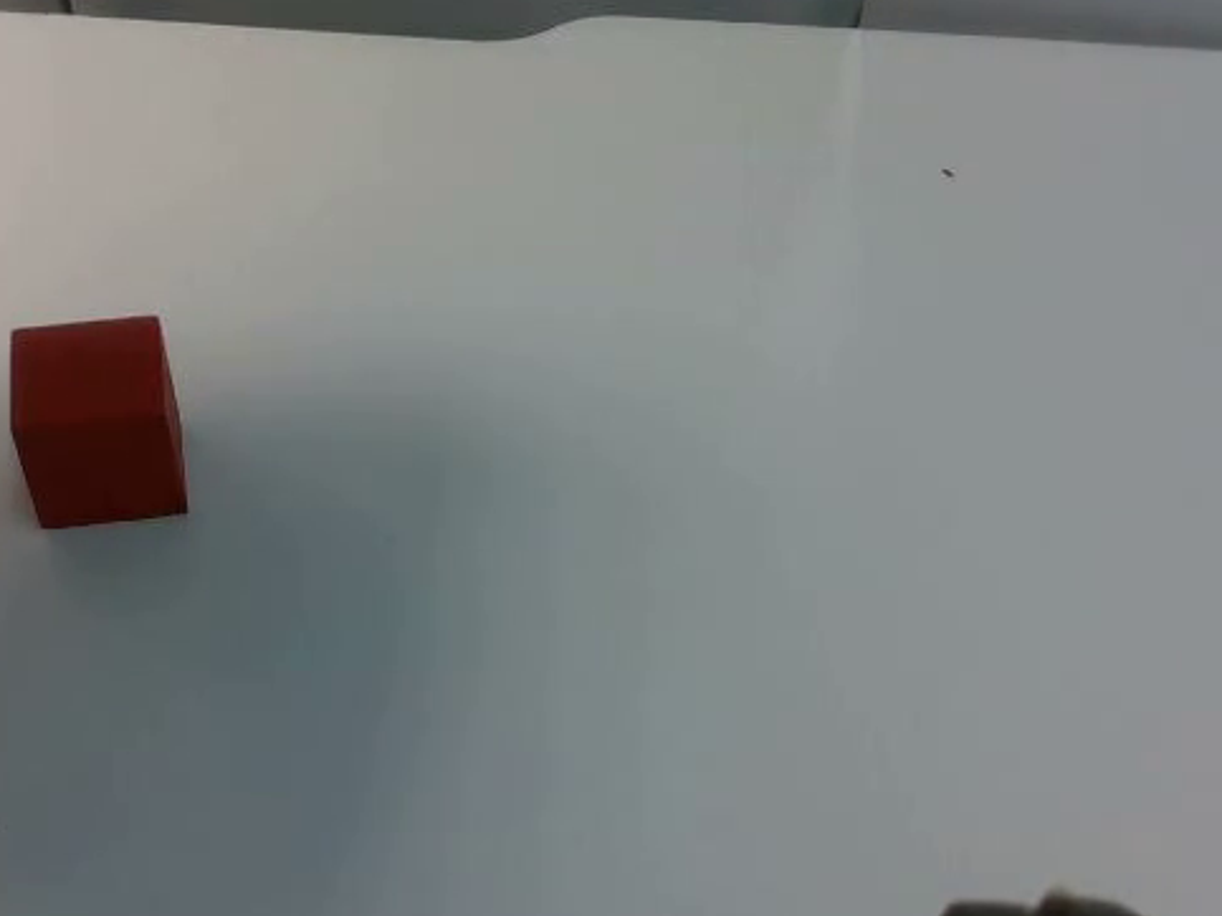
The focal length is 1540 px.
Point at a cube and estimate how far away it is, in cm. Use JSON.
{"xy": [94, 423], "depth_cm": 48.7}
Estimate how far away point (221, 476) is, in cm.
54.0
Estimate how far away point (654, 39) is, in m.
0.73
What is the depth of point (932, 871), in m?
0.43
